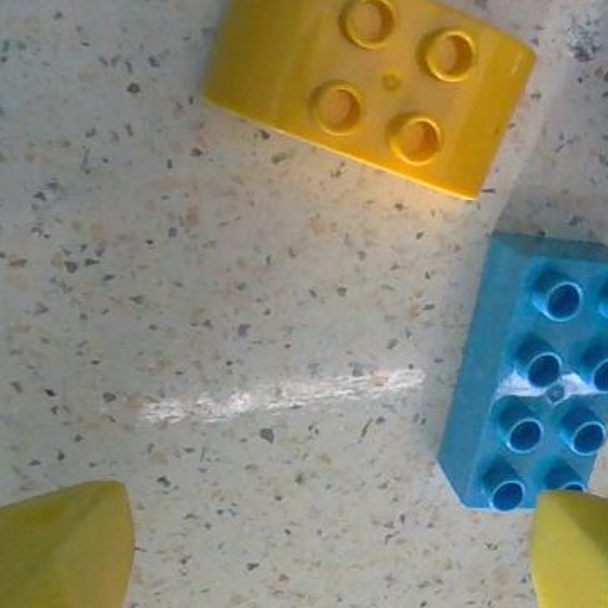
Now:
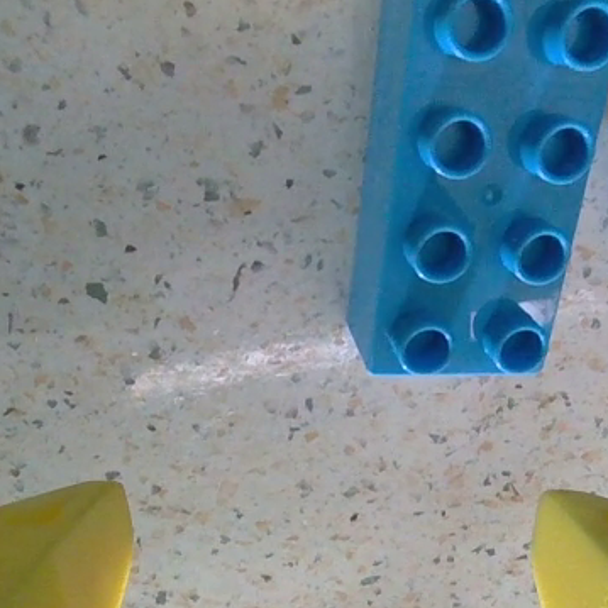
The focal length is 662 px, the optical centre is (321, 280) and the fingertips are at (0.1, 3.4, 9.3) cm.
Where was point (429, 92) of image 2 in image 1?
[524, 330]
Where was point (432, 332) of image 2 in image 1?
[513, 484]
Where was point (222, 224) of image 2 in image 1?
[361, 392]
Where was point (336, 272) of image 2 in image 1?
[433, 426]
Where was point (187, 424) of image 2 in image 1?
[313, 529]
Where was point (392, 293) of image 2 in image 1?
[487, 456]
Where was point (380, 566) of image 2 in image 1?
out of view
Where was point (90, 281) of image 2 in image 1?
[264, 427]
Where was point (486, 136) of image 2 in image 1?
[561, 364]
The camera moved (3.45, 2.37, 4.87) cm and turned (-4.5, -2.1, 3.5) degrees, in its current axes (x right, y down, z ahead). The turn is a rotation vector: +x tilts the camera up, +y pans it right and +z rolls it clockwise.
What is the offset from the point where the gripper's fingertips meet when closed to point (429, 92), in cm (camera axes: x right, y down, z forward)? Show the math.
In image 1: (524, 330)
Lens distortion: small
Corrected for the turn = (524, 330) rotated by (4.5, 2.1, -3.5) degrees = (552, 265)
Disparity in y = 265 - 92 = 173 px
Pixels from centre = 265 - 280 = -15 px
Depth = (focal length * move down - pixels from centre * move ahead) / disparity = (662 * 2.37 - (-15) * 4.87) / 173 = (1568.94 - (-73.05)) / 173 = 1641.99 / 173 = 9.5 cm
Right of the camera = (x - centre x) * depth / focal length = (429 - 321) * 9.5 / 662 = 1.5 cm
Down from the camera = (y - centre y) * depth / focal length = (92 - 280) * 9.5 / 662 = -2.7 cm
From the fingertips = (right, down, depth) - fingertips = (1.5, -2.7, 9.5) - (0.1, 3.4, 9.3) = (1.4, -6.1, 0.2) cm
Is that point where the fingertips would close? no
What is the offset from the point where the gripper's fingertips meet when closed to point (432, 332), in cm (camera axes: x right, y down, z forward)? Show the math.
In image 1: (513, 484)
Lens distortion: small
Corrected for the turn = (513, 484) rotated by (4.5, 2.1, -3.5) degrees = (546, 418)
Disparity in x = 546 - 432 = 114 px
Pixels from centre = 546 - 321 = 225 px
Depth = (focal length * move right - pixels from centre * move ahead) / disparity = (662 * 3.45 - 225 * 4.87) / 114 = (2283.9 - 1095.75) / 114 = 1188.15 / 114 = 10.4 cm
Right of the camera = (x - centre x) * depth / focal length = (432 - 321) * 10.4 / 662 = 1.7 cm
Down from the camera = (y - centre y) * depth / focal length = (332 - 280) * 10.4 / 662 = 0.8 cm
From the fingertips = (right, down, depth) - fingertips = (1.7, 0.8, 10.4) - (0.1, 3.4, 9.3) = (1.6, -2.6, 1.1) cm
Is that point where the fingertips would close? no
